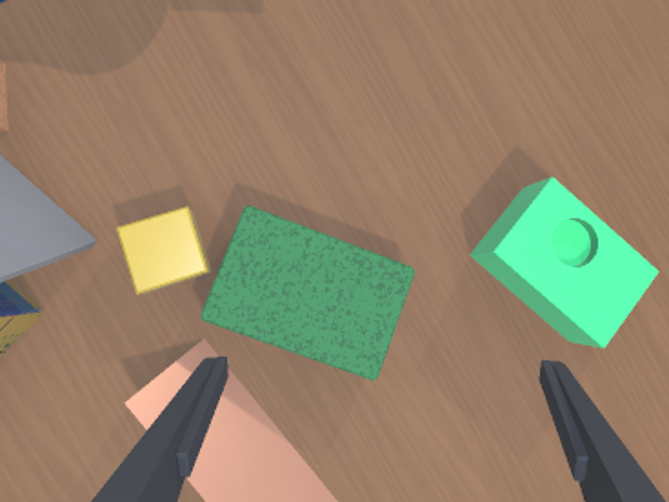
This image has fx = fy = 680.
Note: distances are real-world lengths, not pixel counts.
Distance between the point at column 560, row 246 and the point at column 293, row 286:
5.6 inches
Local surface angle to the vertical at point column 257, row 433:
51°
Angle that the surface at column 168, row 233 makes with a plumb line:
90°
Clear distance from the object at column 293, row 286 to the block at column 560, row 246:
1.5 inches
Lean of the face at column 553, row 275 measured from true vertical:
90°
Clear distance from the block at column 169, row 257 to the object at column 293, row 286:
0.2 inches
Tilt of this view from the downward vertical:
6°
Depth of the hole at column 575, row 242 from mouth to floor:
0.3 inches
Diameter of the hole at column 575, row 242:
1.0 inches
